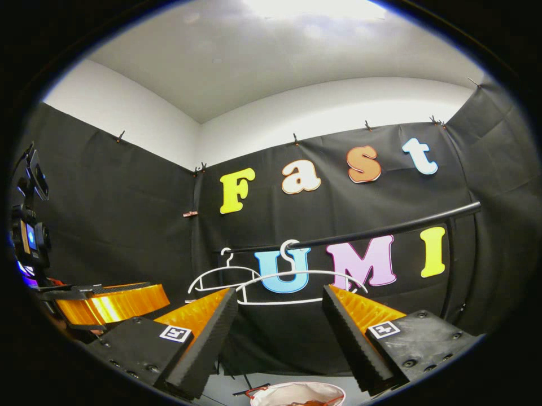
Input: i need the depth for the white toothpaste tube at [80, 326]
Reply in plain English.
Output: No white toothpaste tube in view, so I can't say.
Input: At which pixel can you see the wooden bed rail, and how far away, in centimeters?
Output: This photo doesn't show any wooden bed rail.
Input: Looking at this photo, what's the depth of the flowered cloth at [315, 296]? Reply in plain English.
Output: No flowered cloth in view, so I can't say.
Input: camera to the point at [130, 158] distance pls
Reply in plain English.
Output: 82.2 centimeters or so.
Input: Where in the image can you see the rail?
Output: [394, 229]
Input: How much distance separates the camera from the point at [241, 122]? Reply in plain English.
Output: Estimated at 192.6 centimeters.
